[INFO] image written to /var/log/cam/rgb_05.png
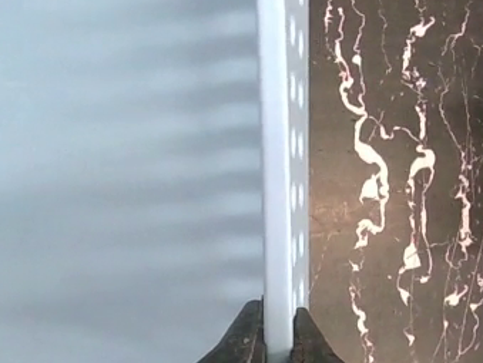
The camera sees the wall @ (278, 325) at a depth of 115 mm.
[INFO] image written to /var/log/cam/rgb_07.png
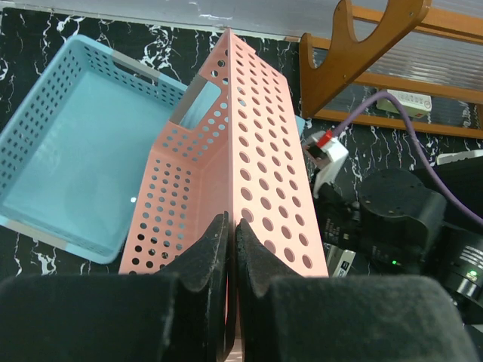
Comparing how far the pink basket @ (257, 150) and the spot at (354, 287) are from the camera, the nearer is the spot at (354, 287).
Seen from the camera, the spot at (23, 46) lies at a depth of 509 mm.
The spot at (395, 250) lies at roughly 304 mm from the camera.
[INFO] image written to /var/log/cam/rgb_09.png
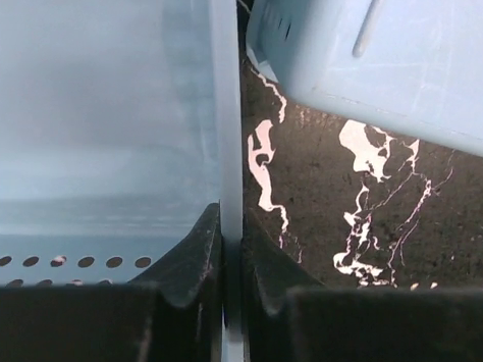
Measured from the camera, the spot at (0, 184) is 200 mm away.
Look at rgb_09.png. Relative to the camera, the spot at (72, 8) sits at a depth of 162 mm.
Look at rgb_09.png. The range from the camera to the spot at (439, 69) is 95 mm.
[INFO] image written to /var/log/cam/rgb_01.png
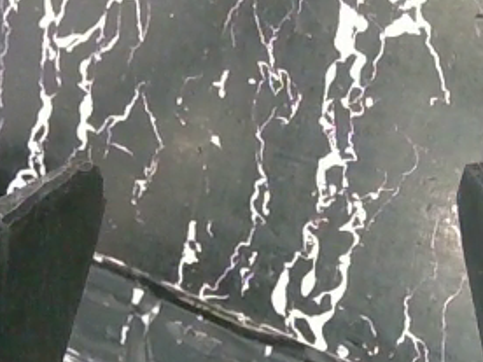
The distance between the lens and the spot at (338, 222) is 389 mm.
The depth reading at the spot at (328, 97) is 381 mm.
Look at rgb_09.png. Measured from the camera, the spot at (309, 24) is 91 mm away.
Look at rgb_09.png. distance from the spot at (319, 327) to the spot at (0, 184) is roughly 212 mm
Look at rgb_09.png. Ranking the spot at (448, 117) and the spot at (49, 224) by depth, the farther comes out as the spot at (49, 224).
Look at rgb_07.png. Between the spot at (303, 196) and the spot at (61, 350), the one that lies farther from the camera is the spot at (303, 196).
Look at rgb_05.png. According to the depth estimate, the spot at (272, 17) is 115 mm from the camera.
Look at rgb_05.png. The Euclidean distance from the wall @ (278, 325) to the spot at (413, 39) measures 367 mm.
